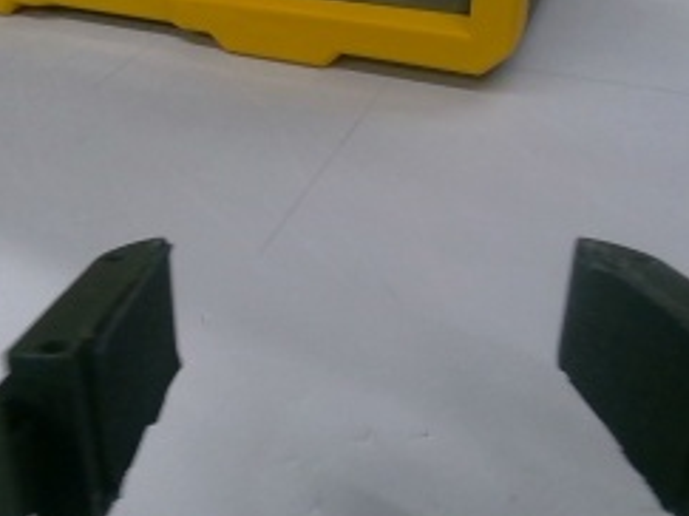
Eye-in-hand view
Distance to the point at [577, 185] exceeds distance to the point at [656, 455] by how much?
1: 3 cm
2: 6 cm
3: 24 cm
4: 12 cm
4
Distance to the point at [565, 66] exceeds distance to the point at [353, 250] by how much?
1: 32 cm
2: 7 cm
3: 15 cm
4: 71 cm
2
Distance to the point at [197, 66] exceeds distance to the point at [364, 284] by how much?
1: 9 cm
2: 14 cm
1
is the camera less than 12 cm away from the point at [236, 321]
1: No
2: Yes
1
Estimate the real-world distance between the point at [353, 250] and the point at [197, 66].
1: 14 cm
2: 27 cm
3: 7 cm
4: 4 cm
1
Now find how far the point at [364, 284] is from the point at [236, 321].
1: 2 cm
2: 7 cm
3: 4 cm
3
